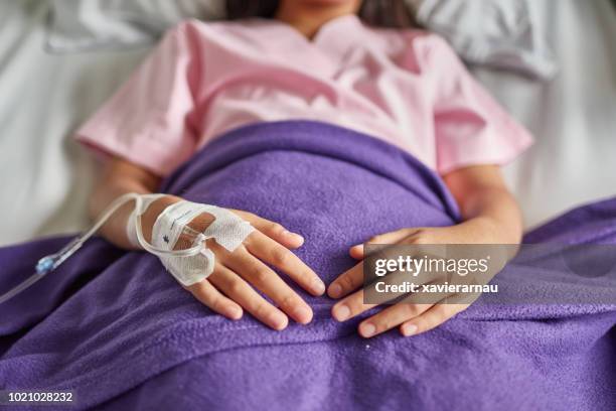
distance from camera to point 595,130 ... 115 cm
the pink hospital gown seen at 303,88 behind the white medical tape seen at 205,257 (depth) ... 25 cm
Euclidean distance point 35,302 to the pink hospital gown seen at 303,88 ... 36 cm
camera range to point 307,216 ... 89 cm
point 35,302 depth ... 93 cm
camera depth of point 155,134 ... 109 cm
